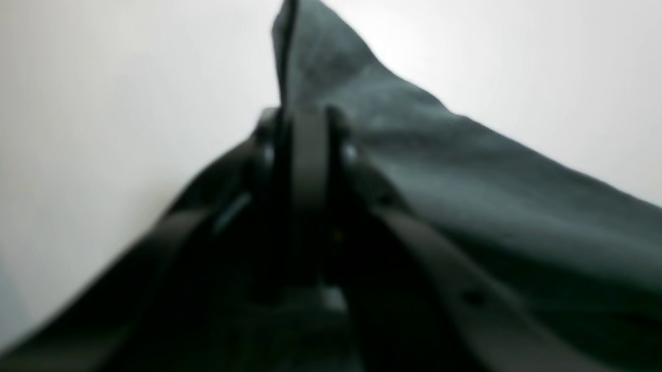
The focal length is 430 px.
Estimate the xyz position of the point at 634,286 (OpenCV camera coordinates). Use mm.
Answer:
(144, 47, 219)

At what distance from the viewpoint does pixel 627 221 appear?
0.759 ft

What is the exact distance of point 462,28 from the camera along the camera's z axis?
246 millimetres

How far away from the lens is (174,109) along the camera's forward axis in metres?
0.213

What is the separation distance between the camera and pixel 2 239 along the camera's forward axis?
7.46 inches

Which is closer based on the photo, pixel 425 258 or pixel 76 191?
pixel 425 258

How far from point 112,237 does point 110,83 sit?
0.080 meters

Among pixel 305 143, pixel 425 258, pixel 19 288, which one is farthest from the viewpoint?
pixel 19 288

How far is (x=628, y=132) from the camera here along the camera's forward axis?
0.251 meters

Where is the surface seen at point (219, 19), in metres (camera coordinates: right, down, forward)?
(-0.062, -0.092, 0.225)

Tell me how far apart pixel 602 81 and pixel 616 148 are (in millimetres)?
39

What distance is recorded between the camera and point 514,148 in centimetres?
23.0

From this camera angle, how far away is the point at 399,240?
3.08 inches

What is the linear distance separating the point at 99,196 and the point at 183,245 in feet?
0.511

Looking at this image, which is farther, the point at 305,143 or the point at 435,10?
the point at 435,10

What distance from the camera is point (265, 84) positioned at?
22.2cm

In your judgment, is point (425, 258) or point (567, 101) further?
point (567, 101)

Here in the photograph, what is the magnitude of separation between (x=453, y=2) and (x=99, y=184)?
21.9cm

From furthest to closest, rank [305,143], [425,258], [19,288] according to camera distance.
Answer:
[19,288]
[305,143]
[425,258]

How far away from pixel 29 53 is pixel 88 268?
0.385 ft

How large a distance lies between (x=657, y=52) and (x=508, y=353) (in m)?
0.287

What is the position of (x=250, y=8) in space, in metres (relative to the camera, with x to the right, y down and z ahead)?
(-0.045, -0.099, 0.229)

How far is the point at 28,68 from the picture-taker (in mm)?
204
